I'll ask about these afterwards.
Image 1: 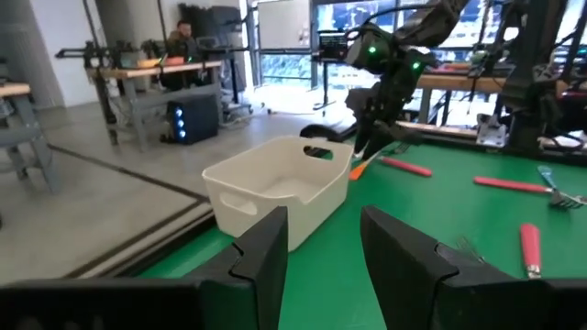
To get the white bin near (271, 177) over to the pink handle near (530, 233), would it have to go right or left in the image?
Right
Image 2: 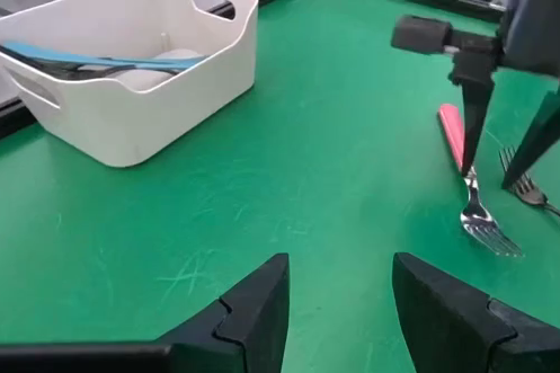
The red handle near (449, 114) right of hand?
Yes
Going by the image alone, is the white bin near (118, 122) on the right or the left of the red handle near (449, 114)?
Left
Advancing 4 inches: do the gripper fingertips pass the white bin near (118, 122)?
No
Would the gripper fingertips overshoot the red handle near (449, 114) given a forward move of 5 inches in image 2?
No
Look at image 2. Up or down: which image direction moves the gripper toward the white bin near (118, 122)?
Up
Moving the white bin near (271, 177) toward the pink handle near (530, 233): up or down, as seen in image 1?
Down
